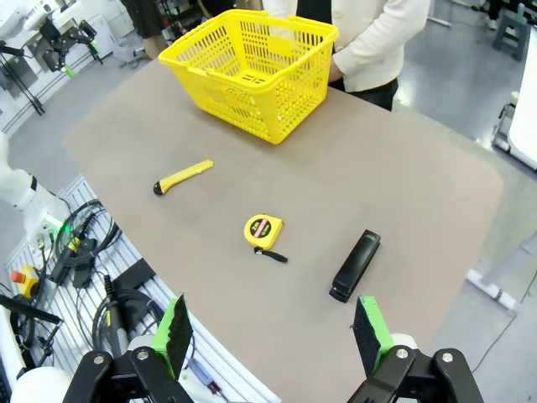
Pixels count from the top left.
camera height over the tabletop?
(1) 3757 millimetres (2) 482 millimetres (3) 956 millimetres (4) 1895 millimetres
2
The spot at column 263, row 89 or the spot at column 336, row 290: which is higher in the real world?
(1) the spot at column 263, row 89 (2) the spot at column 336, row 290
1
